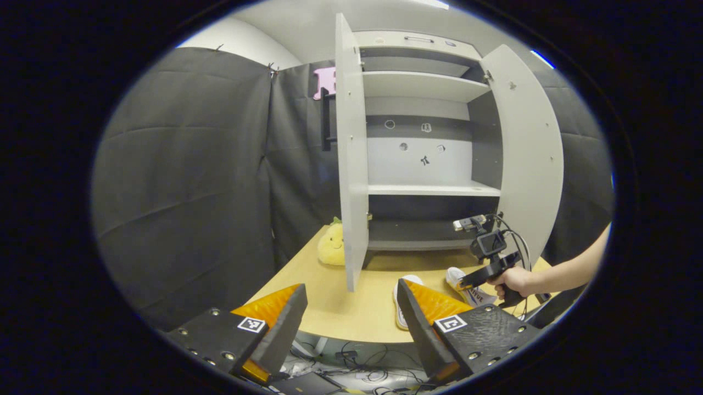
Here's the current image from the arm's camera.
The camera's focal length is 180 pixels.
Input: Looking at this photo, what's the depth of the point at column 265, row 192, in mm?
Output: Maybe 972mm.
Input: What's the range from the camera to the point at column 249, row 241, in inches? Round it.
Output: It's 37in away.
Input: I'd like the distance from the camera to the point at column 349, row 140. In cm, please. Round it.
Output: That's 28cm.
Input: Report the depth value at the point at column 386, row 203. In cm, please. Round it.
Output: Estimated at 82cm.
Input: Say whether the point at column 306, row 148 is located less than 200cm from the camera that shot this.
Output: Yes
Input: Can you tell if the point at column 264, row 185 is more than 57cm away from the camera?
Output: Yes
